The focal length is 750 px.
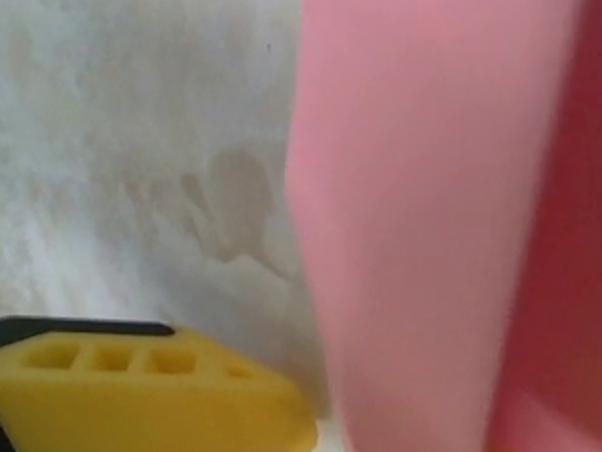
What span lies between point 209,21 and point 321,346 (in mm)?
71

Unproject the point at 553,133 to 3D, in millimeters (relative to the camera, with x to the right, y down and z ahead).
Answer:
(32, -12, 91)

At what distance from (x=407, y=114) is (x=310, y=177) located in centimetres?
3.0

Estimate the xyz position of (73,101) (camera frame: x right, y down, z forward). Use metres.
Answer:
(-0.068, -0.038, 0.232)

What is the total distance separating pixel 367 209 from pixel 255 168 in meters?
0.038

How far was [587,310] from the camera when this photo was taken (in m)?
0.093

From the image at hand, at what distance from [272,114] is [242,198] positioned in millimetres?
24

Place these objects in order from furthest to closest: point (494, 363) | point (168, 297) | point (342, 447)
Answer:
point (168, 297) > point (342, 447) > point (494, 363)

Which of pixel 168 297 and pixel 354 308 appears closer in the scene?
pixel 354 308

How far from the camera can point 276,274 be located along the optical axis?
0.518ft

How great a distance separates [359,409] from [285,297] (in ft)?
0.111

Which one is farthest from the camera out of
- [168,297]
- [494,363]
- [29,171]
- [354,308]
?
[29,171]

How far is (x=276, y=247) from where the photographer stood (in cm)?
15.6

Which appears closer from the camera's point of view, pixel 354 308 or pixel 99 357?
pixel 354 308

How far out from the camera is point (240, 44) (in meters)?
0.150

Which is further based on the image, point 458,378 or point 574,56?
point 458,378

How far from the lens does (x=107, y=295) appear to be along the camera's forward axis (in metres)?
0.245

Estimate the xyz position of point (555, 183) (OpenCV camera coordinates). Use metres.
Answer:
(0.032, -0.005, 0.092)

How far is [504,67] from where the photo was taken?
0.095 m

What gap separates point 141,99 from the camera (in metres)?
0.193

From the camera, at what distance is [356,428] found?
13.4 centimetres

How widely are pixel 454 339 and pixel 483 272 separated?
0.013 m

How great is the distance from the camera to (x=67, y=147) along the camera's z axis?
0.804 feet
